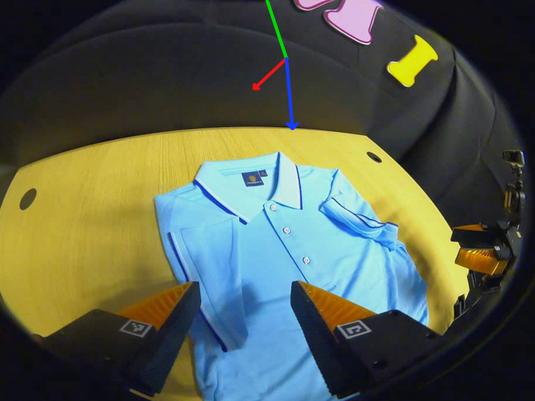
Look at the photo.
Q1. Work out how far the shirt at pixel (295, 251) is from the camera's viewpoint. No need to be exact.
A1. Approx. 21 centimeters

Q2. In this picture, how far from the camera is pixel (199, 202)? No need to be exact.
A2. Approx. 23 centimeters

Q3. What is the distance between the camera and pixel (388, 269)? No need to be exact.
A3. Approx. 22 centimeters

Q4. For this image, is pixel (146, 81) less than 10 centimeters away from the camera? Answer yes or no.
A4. No

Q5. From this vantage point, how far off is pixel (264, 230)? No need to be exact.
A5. Approx. 23 centimeters

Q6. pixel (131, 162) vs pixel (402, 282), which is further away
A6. Pixel (131, 162)

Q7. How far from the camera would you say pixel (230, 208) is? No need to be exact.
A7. Approx. 23 centimeters

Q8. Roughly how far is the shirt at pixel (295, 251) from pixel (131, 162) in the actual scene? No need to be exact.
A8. Approx. 30 centimeters

